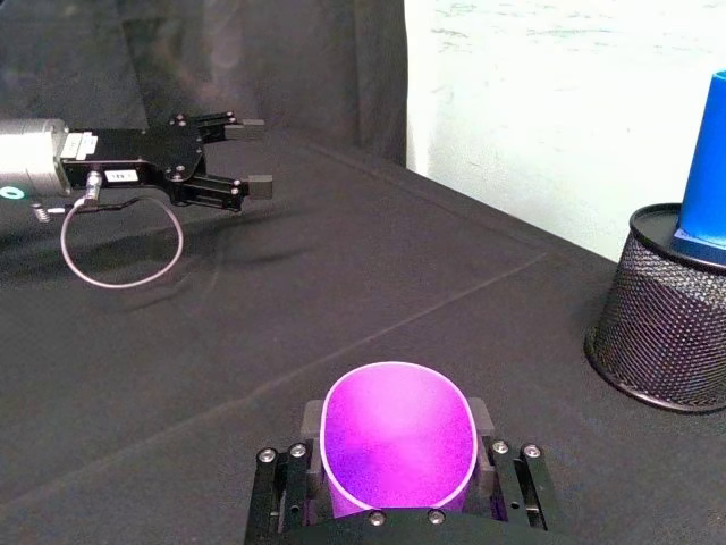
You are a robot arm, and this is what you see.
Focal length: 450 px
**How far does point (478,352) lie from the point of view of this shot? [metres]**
0.311 m.

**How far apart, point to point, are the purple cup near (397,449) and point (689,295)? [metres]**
0.177 m.

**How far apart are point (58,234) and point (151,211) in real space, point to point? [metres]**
0.098 m.

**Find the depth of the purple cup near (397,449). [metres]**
0.173 m.

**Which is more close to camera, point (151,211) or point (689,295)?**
Point (689,295).

